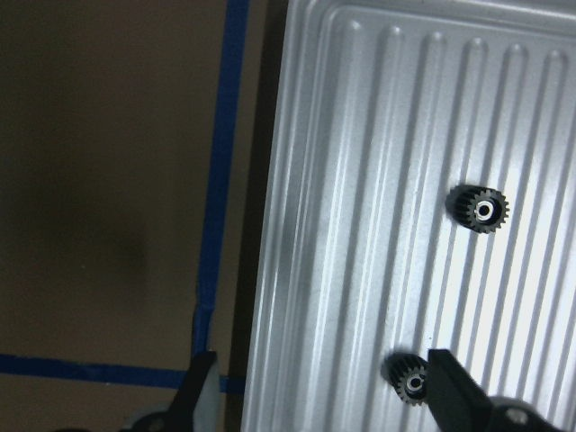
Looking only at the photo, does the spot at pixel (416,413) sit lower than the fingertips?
Yes.
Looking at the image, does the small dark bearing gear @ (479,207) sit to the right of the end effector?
yes
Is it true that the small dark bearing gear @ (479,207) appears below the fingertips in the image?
No.
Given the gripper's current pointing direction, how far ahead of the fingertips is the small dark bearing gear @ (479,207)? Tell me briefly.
Around 4.4 cm forward.
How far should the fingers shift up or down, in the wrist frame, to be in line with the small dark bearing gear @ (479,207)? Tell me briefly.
Nudge it 5.7 cm up.
